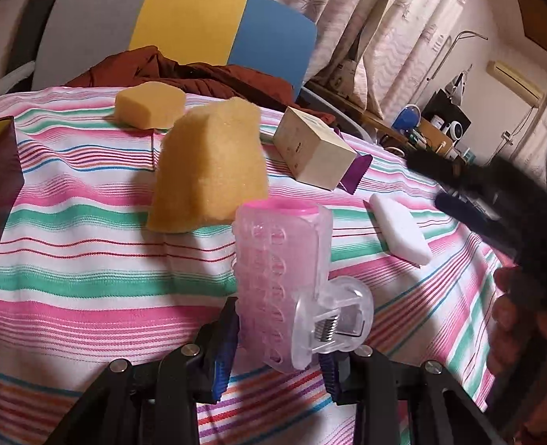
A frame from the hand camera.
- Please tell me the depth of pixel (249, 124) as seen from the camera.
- 122 millimeters
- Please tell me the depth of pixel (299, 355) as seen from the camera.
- 77 millimeters
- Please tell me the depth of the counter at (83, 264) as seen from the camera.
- 92 millimeters
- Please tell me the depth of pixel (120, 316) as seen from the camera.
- 85 millimeters
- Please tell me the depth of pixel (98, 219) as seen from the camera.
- 113 millimeters
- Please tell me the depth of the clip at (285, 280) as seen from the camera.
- 78 millimeters
